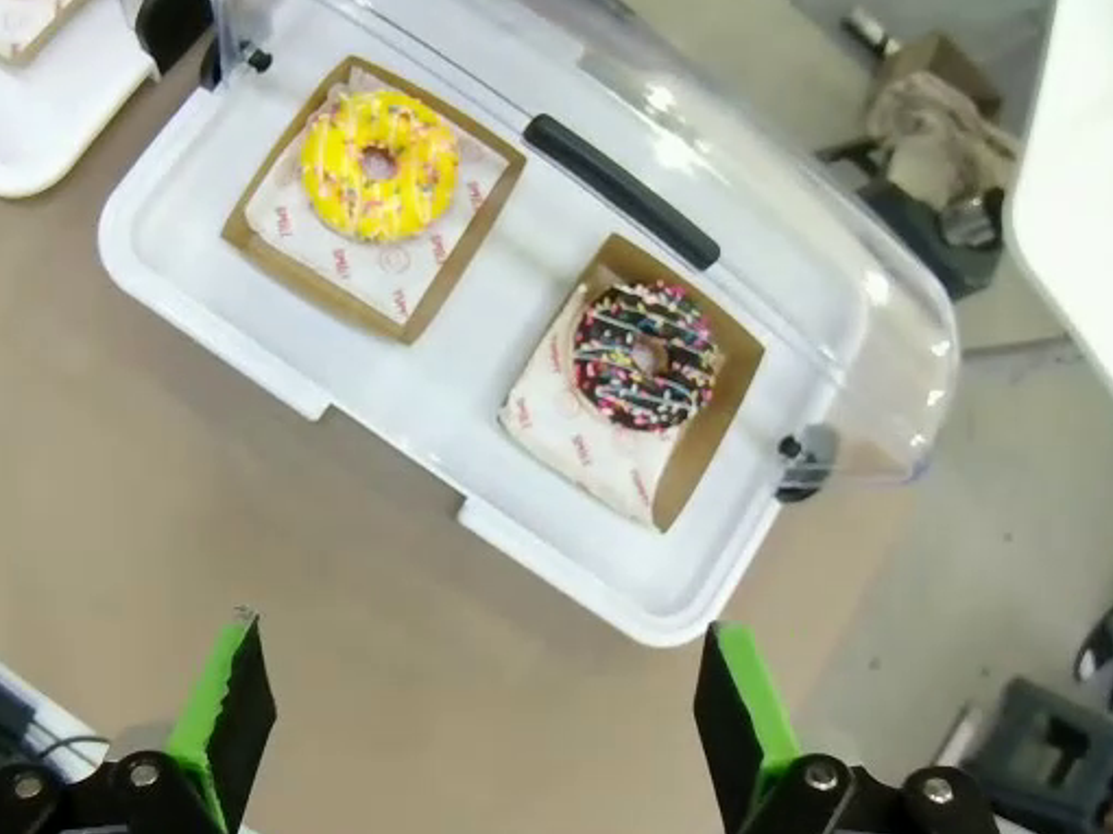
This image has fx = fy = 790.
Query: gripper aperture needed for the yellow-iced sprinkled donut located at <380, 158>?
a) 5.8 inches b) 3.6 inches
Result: b
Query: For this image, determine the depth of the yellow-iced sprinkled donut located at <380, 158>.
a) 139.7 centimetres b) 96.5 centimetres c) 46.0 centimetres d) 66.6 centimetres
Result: c
